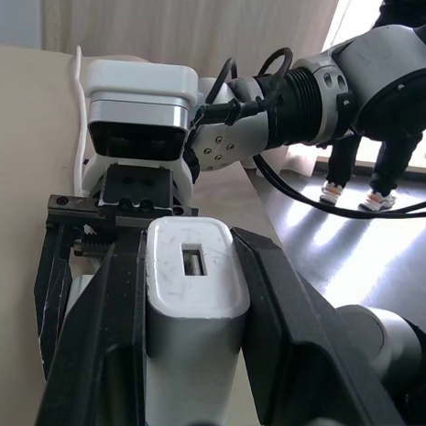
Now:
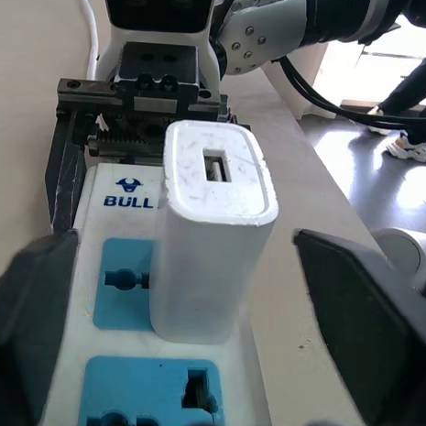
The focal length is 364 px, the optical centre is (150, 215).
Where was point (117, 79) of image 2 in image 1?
[101, 203]
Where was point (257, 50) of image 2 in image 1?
[227, 154]
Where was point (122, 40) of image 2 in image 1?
[106, 162]
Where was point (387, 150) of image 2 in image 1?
[362, 204]
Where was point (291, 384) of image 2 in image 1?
out of view
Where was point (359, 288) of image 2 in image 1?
on the gripper
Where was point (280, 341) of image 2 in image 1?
out of view
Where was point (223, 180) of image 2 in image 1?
moved
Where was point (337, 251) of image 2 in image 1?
on the gripper
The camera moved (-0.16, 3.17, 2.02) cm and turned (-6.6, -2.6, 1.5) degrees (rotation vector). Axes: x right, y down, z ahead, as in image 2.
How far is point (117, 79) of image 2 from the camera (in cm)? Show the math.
In image 1: (101, 203)
Lens distortion: small
Corrected for the turn = (101, 203) rotated by (6.6, 2.6, -1.5) degrees = (116, 162)
Shift in y = 162 - 79 = 83 px
Pixels from centre = 162 - 215 = -53 px
Depth = (focal length * move down - pixels from centre * move ahead) / shift = (364 * 3.17 - (-53) * 2.02) / 83 = (1153.88 - (-107.06)) / 83 = 1260.94 / 83 = 15.2 cm
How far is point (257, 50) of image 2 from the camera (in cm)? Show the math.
In image 1: (227, 154)
Lens distortion: small
Corrected for the turn = (227, 154) rotated by (6.6, 2.6, -1.5) degrees = (245, 107)
Shift in y = 107 - 50 = 57 px
Pixels from centre = 107 - 215 = -108 px
Depth = (focal length * move down - pixels from centre * move ahead) / shift = (364 * 3.17 - (-108) * 2.02) / 57 = (1153.88 - (-218.16)) / 57 = 1372.04 / 57 = 24.1 cm
